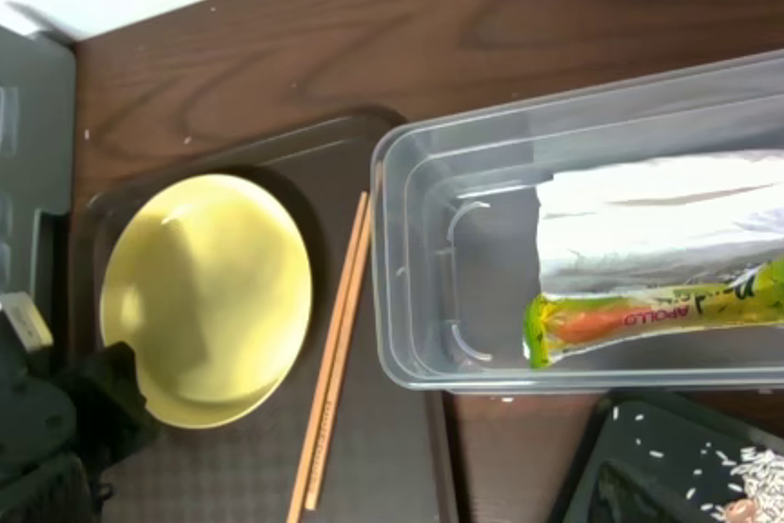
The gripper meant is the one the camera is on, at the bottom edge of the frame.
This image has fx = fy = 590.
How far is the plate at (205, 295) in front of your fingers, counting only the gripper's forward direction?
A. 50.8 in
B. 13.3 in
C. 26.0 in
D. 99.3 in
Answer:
B. 13.3 in
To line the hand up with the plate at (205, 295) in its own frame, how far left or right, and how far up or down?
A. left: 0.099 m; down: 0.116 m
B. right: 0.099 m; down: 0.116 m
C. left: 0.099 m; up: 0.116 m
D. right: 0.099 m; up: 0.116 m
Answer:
A. left: 0.099 m; down: 0.116 m
